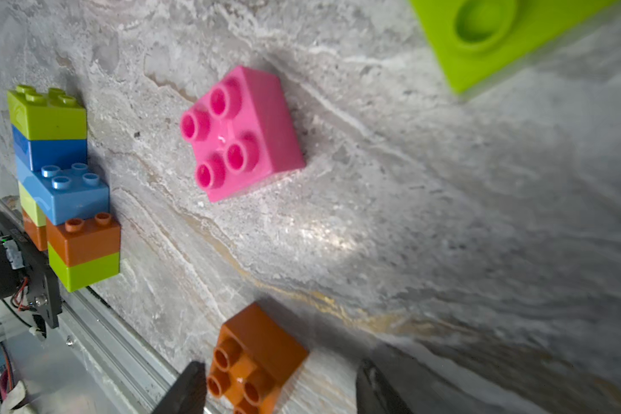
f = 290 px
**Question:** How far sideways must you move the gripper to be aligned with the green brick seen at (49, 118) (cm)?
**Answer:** About 14.2 centimeters left.

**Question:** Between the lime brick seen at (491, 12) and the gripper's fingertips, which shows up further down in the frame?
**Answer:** The gripper's fingertips are further down in the frame.

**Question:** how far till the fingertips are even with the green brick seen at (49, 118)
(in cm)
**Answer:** 11.4 centimeters ahead.

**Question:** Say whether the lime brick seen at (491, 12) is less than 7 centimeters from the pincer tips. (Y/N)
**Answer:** N.

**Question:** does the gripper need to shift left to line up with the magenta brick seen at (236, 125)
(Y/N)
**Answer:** Y.

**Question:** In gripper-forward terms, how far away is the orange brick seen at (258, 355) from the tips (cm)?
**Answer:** 1.0 centimeters ahead.

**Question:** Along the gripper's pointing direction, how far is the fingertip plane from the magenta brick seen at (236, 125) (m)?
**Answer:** 0.027 meters from the fingertips.

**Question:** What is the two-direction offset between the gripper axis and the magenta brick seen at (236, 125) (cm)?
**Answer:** It's 1.5 centimeters left and 7.2 centimeters up in the gripper's frame.

